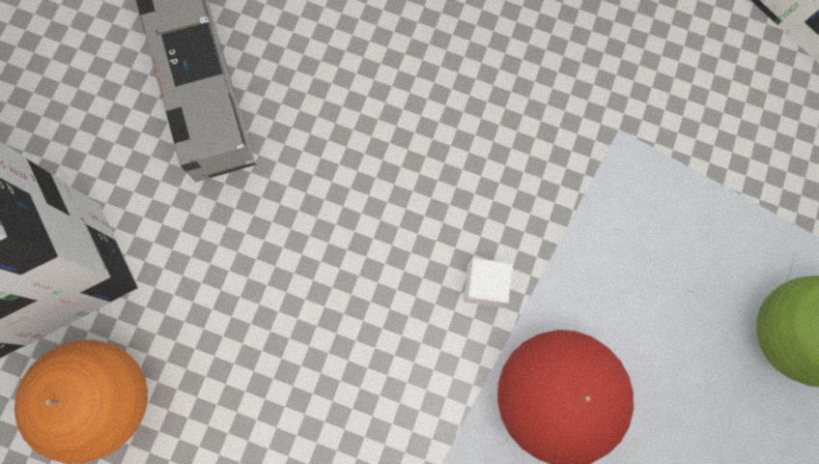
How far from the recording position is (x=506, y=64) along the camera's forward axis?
1.547ft

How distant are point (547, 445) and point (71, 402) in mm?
253

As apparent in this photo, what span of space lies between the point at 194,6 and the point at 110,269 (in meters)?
0.18

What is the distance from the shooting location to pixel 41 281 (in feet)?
1.10

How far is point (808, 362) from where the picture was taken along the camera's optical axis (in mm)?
383

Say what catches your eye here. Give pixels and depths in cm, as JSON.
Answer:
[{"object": "block", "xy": [488, 282], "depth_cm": 41.0}]

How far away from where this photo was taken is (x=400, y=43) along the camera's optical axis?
0.47 metres

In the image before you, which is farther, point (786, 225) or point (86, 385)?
point (786, 225)

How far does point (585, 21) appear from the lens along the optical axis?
0.48 m

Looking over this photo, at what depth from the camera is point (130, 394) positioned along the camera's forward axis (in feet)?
1.21

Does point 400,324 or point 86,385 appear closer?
point 86,385

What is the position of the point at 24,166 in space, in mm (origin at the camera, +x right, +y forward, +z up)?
(-195, 337, 33)

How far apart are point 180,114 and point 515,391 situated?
0.26m

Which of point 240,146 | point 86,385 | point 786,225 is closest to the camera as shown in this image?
point 86,385

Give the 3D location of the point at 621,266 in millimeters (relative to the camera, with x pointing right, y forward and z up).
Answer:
(141, 442, -23)

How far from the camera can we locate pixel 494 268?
16.25 inches

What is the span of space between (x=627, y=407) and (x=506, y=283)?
0.10 m

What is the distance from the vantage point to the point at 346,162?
1.477 ft
